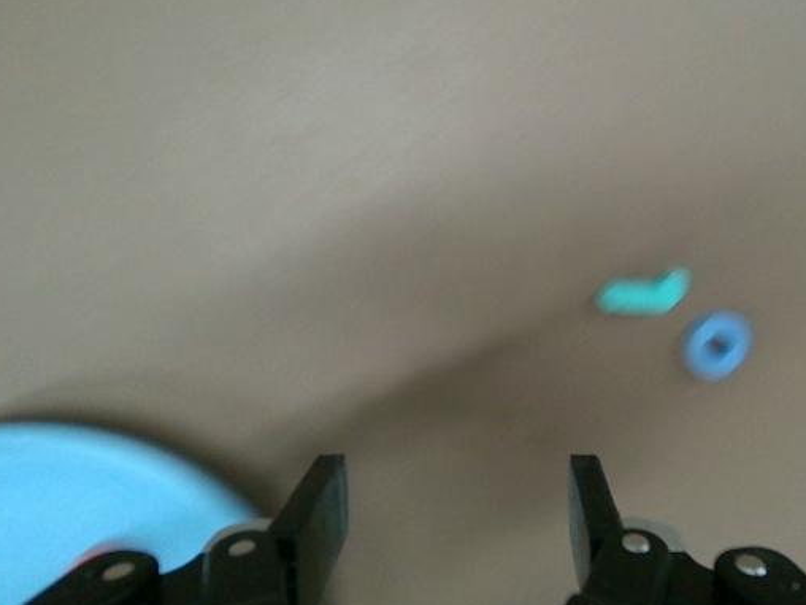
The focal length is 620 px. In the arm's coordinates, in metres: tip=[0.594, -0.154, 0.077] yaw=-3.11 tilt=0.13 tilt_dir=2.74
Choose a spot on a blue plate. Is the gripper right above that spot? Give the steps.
Blue plate: pixel (69, 491)
Going straight down, the gripper lands at: (445, 376)
Gap right in the picture ≈ -0.142 m
Gap up in the picture ≈ -0.034 m
Picture right, in the arm's axes = (cos(yaw), sin(yaw)) = (cos(-3.11), sin(-3.11)) = (-1.000, -0.032)
Picture up, in the arm's axes = (-sin(yaw), cos(yaw)) = (0.032, -1.000)
Move = gap right × picture right + gap up × picture up = -0.142 × (-1.000, -0.032) + (-0.034) × (0.032, -1.000) = (0.141, 0.039) m
New position = tip + move = (0.594, -0.154) + (0.141, 0.039) = (0.735, -0.115) m
Length of the move = √(0.141² + 0.039²) = 0.146 m
Lined up (within 0.02 m)? 0.146 ≥ 0.02, so no
